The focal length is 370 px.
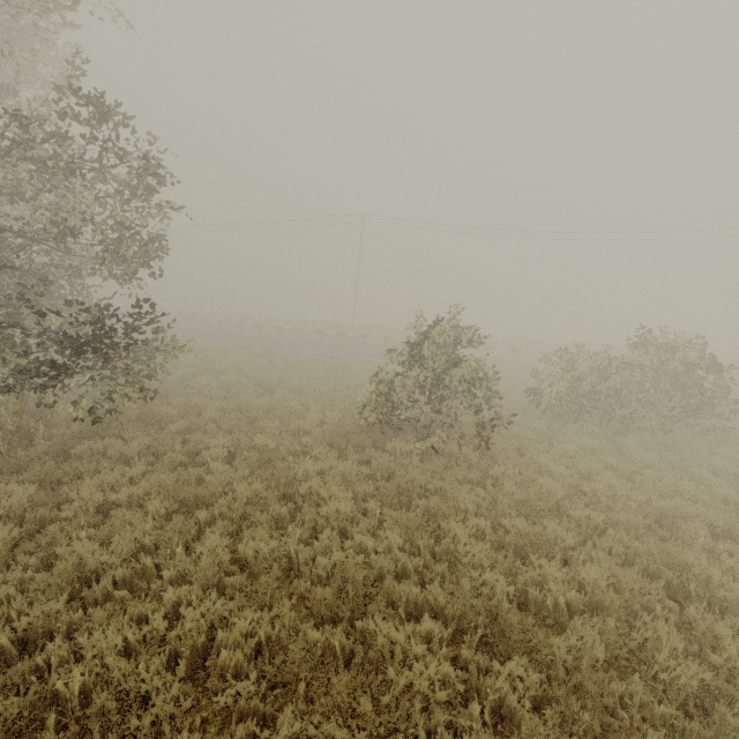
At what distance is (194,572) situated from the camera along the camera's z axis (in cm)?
496

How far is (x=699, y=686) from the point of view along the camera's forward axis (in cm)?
394

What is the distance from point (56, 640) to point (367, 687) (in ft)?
10.8

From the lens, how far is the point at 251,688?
345cm

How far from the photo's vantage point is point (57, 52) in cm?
1600

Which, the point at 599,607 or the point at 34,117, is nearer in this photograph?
the point at 599,607

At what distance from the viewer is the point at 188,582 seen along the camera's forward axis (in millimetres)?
5074

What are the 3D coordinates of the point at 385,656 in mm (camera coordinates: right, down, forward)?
(166, 3061, 3941)

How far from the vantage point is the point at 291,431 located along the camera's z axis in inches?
389

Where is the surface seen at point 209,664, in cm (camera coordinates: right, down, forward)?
(-161, 298, 373)

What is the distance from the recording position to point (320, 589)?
459 centimetres

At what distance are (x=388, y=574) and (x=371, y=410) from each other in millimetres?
5109

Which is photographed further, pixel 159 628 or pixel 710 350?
pixel 710 350

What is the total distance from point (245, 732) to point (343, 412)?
28.3 feet

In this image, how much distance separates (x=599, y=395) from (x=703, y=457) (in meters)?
3.59

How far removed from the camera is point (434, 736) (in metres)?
3.40

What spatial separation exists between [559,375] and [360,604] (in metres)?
11.0

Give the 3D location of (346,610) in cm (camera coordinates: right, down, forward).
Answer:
(-28, 298, 457)

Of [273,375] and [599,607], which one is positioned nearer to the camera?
[599,607]

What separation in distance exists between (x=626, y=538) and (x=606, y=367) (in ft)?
25.5

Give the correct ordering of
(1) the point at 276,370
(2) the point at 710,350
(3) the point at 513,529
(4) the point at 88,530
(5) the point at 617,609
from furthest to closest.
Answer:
(2) the point at 710,350, (1) the point at 276,370, (3) the point at 513,529, (4) the point at 88,530, (5) the point at 617,609

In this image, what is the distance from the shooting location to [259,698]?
3.54m

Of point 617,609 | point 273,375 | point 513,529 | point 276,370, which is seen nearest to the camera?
point 617,609
